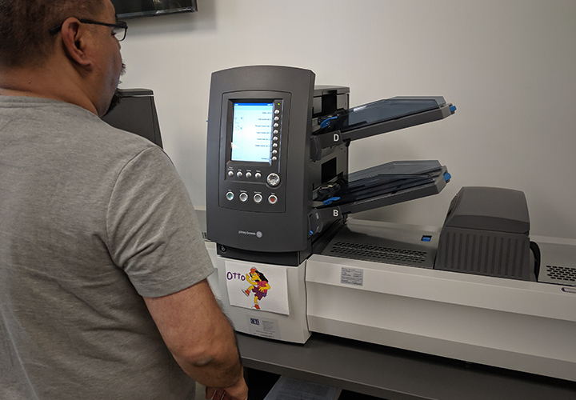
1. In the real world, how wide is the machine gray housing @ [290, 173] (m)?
0.24m
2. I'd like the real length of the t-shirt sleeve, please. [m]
0.25m
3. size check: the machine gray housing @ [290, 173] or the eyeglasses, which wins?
the machine gray housing
